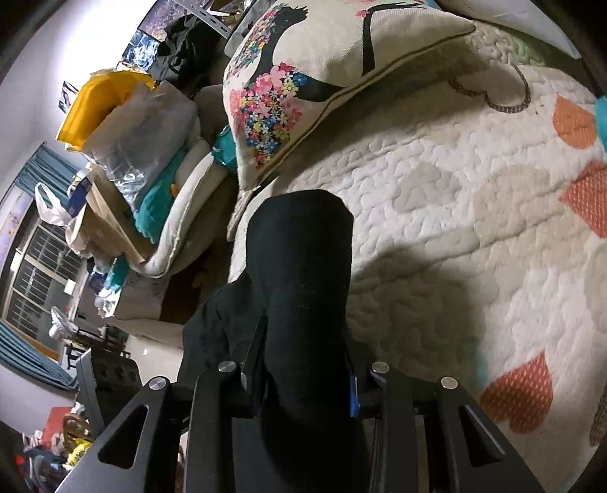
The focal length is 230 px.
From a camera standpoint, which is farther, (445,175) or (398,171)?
(398,171)

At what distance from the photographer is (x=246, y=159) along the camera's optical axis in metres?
0.30

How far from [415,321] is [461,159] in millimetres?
164

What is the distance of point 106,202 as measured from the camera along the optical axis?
545 millimetres

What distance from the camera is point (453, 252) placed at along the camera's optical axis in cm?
16.2

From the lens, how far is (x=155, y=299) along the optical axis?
39.80 inches

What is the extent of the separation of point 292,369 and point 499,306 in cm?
15.3

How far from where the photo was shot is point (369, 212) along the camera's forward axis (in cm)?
23.2

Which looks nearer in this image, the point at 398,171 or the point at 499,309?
the point at 499,309

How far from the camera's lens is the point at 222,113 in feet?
1.91

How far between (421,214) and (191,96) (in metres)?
0.85

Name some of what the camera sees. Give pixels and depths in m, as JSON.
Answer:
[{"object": "quilt", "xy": [455, 212], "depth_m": 0.169}, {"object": "pants", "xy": [303, 273], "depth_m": 0.110}]

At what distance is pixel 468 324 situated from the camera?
0.14 metres

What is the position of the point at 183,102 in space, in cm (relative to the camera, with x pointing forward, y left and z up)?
(53.3, 36.4, 49.4)

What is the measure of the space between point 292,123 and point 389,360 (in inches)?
10.71

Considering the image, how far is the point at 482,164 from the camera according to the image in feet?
0.52

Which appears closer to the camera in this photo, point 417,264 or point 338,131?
point 417,264

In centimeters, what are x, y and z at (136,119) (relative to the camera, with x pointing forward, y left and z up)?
(48.4, 50.7, 44.0)
